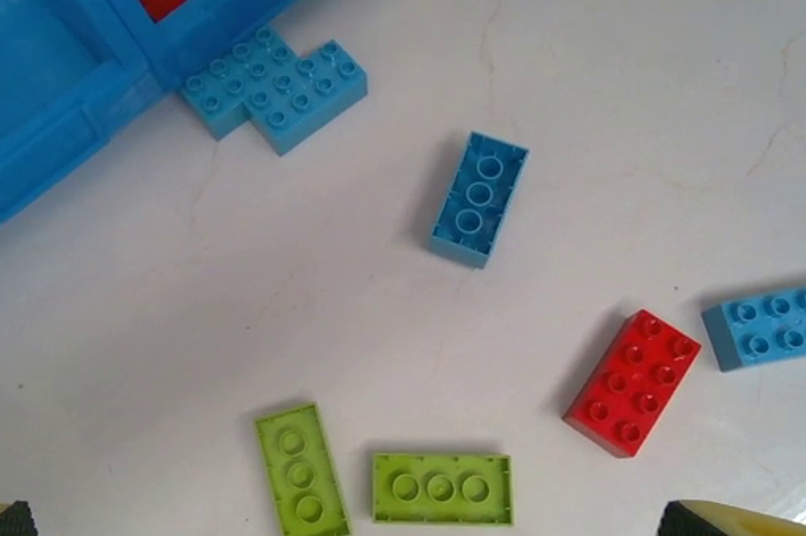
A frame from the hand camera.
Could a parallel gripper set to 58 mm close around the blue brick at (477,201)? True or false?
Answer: True
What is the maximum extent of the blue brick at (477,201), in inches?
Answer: 2.6 in
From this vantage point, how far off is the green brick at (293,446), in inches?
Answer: 11.8 in
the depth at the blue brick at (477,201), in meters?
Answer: 0.324 m
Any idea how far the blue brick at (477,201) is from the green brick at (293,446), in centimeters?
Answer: 15.6 cm
